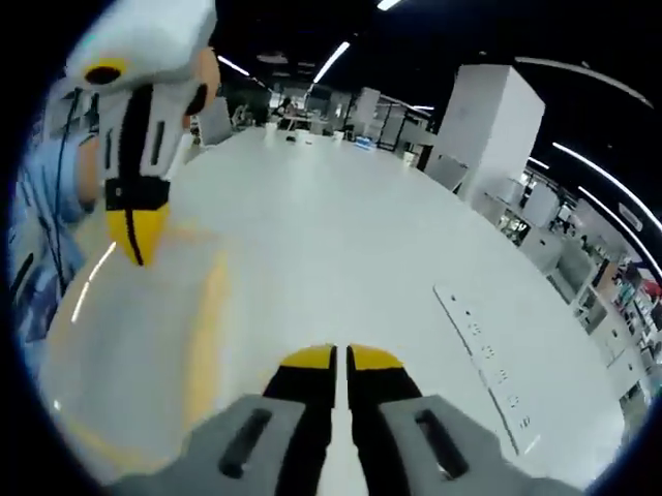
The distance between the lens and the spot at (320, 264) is 28.9 cm.
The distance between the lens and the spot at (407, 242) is 40.7 cm.
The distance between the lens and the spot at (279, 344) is 18.1 cm.
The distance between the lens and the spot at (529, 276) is 47.0 cm.
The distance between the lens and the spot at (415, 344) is 21.8 cm.
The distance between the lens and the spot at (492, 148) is 203.7 cm.
